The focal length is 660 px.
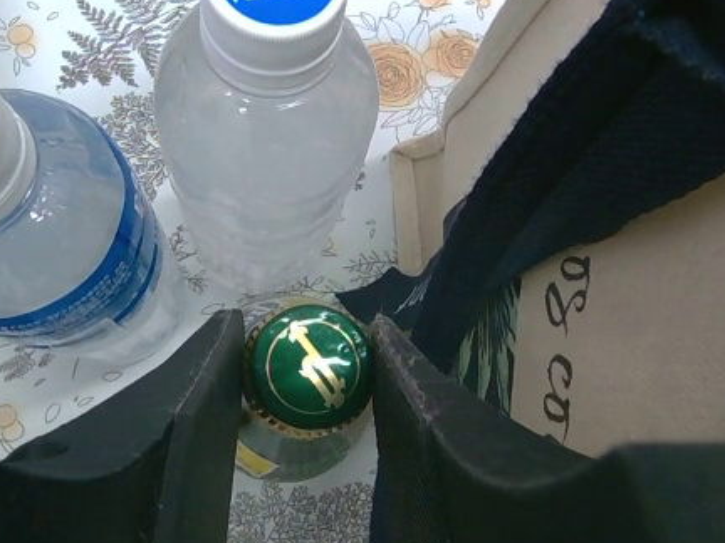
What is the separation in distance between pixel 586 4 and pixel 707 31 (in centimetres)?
9.3

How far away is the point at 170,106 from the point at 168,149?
1.6 cm

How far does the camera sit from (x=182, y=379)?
102mm

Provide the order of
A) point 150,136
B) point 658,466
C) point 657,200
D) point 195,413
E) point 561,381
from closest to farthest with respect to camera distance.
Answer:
point 658,466
point 195,413
point 657,200
point 561,381
point 150,136

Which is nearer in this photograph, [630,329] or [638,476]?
[638,476]

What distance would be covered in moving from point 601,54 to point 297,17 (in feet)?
0.181

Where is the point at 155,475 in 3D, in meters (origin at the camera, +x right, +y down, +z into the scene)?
(-0.023, 0.023, 0.072)

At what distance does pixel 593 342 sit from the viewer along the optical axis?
0.142m

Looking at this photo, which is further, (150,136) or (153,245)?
(150,136)

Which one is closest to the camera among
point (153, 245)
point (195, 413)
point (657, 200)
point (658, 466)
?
point (658, 466)

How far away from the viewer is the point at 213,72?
0.144m

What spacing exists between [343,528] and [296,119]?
213 mm

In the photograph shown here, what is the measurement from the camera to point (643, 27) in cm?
9.8

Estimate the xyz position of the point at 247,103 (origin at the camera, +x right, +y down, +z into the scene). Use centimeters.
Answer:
(-2.7, -3.9, 15.0)

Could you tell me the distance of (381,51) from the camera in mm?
357

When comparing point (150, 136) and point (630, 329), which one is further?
point (150, 136)

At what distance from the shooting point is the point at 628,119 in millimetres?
113

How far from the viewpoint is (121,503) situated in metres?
0.059

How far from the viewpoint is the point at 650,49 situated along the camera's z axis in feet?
0.322

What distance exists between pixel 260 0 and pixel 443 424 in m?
0.086

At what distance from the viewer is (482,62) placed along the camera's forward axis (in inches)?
9.69

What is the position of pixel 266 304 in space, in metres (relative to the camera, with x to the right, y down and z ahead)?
(-0.047, 0.016, 0.320)

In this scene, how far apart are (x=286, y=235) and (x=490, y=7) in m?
0.230
